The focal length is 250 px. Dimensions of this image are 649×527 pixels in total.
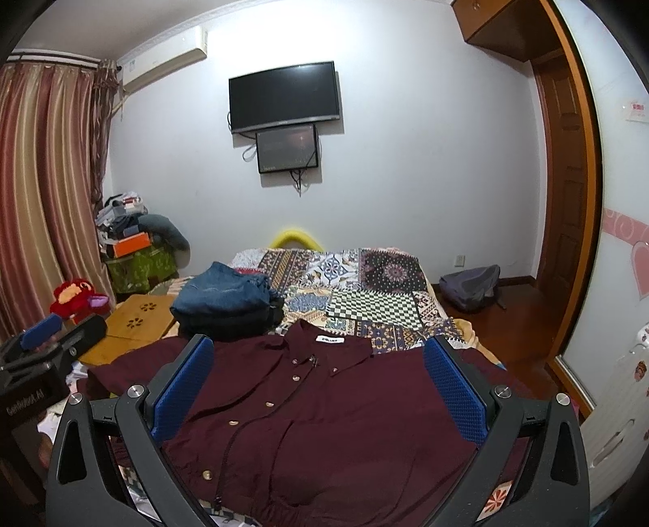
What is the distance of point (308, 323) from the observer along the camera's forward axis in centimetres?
58.9

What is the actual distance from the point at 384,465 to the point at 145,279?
5.856 ft

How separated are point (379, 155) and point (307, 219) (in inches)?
25.99

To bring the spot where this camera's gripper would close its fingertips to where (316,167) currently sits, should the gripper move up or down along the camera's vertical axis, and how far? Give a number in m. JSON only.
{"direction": "up", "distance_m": 0.702}

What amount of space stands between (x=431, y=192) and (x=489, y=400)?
1.762m

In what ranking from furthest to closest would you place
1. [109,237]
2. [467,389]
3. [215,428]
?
1. [109,237]
2. [215,428]
3. [467,389]

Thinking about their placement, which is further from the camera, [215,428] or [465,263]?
[465,263]

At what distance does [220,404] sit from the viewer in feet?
1.126

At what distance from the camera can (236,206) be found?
1.697 metres

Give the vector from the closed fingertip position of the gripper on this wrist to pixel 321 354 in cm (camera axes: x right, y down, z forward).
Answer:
(1.0, 14.6, 38.1)

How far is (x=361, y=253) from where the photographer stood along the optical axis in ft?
3.255

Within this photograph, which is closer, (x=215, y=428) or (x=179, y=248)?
(x=215, y=428)

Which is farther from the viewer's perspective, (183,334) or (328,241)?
(328,241)

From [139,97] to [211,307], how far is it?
221.9 centimetres

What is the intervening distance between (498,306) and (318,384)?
1684 mm

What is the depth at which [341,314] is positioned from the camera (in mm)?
650

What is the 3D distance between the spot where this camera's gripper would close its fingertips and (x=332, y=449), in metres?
0.204

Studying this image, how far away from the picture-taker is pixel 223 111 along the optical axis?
1.441 metres

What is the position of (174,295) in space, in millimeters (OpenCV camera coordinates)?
(-731, 139, 1138)

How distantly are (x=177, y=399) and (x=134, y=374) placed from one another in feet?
1.767

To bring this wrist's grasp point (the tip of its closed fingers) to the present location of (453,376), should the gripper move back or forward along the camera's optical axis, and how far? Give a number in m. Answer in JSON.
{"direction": "back", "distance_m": 0.049}

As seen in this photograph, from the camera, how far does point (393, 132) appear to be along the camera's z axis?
143.1cm

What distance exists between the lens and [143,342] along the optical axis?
2.280ft

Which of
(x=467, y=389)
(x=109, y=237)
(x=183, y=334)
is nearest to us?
(x=467, y=389)

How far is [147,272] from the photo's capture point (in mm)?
1478

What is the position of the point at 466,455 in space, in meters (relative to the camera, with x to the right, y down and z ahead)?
(0.182, 0.227, 0.199)

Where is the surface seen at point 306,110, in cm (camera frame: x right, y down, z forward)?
(-6.6, -100.1, 136.5)
